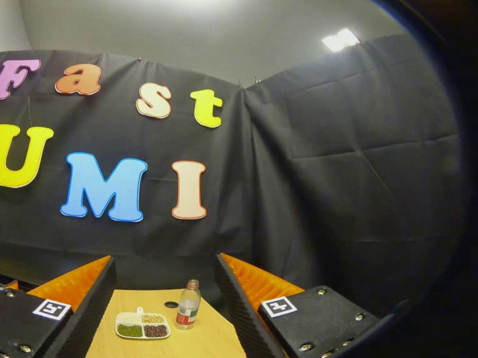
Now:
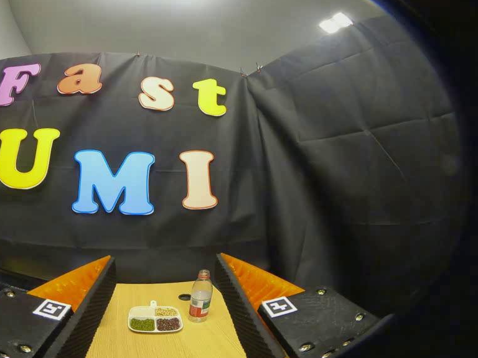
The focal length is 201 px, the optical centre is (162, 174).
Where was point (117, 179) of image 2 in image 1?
[108, 185]
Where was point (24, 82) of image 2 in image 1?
[22, 78]
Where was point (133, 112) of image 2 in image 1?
[129, 118]
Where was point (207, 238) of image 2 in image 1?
[194, 248]
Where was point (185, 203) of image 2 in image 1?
[174, 212]
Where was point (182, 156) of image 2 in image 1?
[174, 165]
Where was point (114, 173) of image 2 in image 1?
[105, 178]
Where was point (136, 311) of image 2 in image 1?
[123, 317]
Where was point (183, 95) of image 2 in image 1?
[180, 104]
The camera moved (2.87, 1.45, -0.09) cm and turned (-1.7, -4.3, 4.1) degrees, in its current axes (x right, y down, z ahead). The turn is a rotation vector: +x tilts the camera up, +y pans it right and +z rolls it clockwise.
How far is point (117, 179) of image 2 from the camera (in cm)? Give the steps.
Match in image 1: (108, 185)
Lens distortion: small
Without the rotation = (108, 185) rotated by (1.7, 4.3, -4.1) degrees = (125, 182)
Disparity in x = 125 - 117 = 8 px, too small to triangulate
Depth ≈ 77.8 cm
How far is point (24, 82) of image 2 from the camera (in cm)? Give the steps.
Match in image 1: (22, 78)
Lens distortion: too large to triangulate
Depth ≈ 75.8 cm
